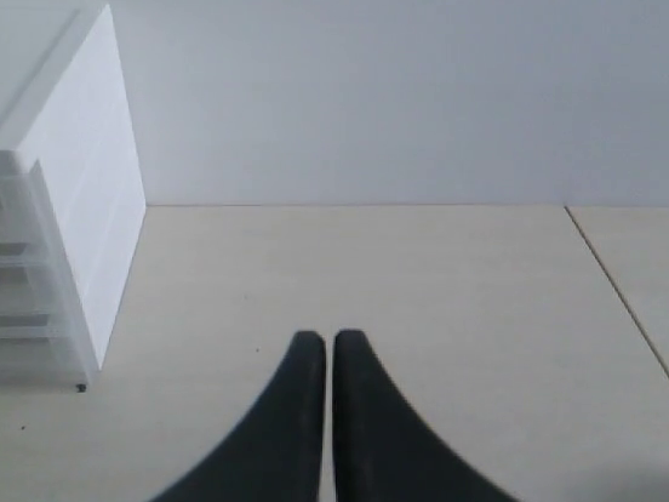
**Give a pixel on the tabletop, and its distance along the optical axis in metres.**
(642, 334), 0.59 metres

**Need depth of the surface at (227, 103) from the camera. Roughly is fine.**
Its depth is about 0.61 metres.

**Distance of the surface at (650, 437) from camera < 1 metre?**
yes

